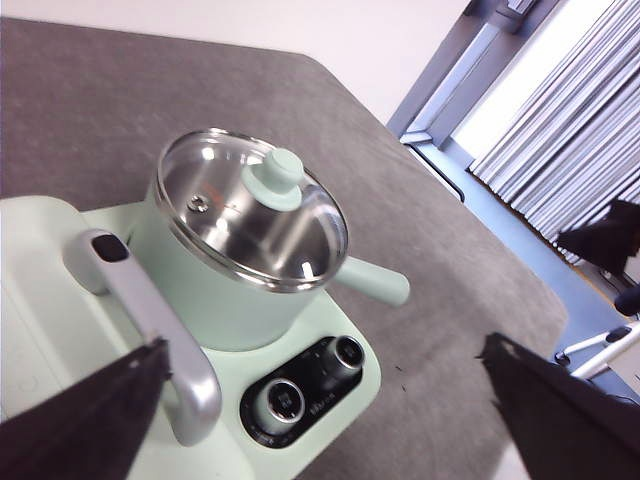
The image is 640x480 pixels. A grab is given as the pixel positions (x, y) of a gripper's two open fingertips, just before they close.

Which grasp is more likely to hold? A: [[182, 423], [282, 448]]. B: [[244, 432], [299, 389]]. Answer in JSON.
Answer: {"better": "B", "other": "slips"}

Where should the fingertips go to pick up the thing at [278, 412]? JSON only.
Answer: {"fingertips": [[260, 379], [287, 444]]}

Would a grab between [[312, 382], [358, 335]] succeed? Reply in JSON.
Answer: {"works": true}

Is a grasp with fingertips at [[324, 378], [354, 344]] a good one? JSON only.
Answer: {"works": true}

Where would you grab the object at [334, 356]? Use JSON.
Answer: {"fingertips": [[328, 392], [350, 333]]}

